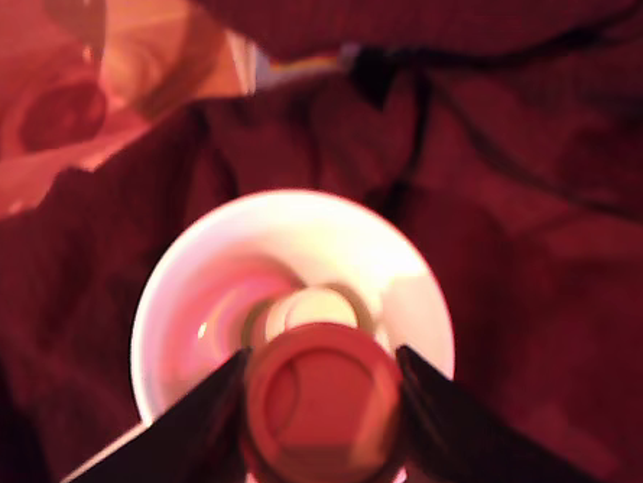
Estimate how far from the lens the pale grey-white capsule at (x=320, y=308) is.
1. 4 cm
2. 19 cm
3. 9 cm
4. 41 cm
2
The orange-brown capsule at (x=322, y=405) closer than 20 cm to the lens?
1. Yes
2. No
1
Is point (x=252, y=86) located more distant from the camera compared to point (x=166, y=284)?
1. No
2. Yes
2
